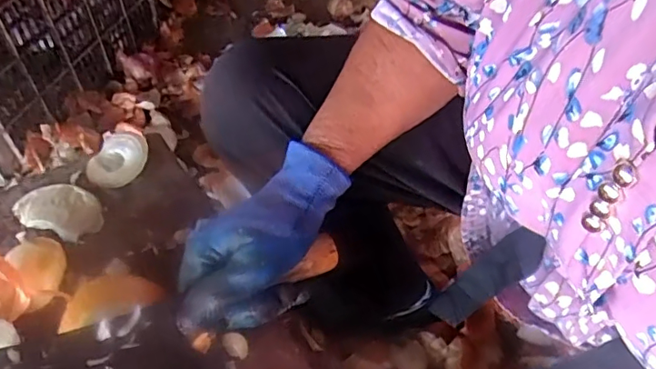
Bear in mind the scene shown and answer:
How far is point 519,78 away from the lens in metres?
0.282

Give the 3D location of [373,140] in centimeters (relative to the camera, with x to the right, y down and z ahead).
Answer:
(3.4, -3.2, 38.4)

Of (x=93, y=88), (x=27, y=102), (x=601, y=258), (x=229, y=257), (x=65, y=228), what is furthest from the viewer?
(x=93, y=88)

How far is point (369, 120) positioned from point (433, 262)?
42.0 centimetres

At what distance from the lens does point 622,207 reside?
23.3 centimetres

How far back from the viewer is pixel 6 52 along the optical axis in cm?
66.0

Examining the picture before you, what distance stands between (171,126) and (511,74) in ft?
2.139

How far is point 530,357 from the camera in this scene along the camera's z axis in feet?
2.164

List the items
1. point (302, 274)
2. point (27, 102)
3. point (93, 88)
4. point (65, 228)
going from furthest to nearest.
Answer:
point (93, 88)
point (27, 102)
point (65, 228)
point (302, 274)

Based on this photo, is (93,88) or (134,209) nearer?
(134,209)

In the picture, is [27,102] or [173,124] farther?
[173,124]

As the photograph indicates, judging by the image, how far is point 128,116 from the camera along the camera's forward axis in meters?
0.830

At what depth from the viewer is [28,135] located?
76.1 centimetres

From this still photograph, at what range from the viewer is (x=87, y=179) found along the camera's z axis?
455 mm

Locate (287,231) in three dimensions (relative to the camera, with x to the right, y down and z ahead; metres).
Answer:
(-0.026, 0.030, 0.343)

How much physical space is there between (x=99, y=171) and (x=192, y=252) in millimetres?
166

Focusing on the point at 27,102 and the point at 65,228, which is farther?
the point at 27,102

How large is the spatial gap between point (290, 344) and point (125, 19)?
636 millimetres

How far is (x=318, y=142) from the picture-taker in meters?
0.372

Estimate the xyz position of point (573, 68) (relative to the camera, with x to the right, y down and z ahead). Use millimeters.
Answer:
(115, -54, 245)

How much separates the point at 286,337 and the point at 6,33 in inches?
21.42

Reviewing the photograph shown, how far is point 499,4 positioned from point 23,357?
324 mm

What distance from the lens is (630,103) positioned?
22.8 cm
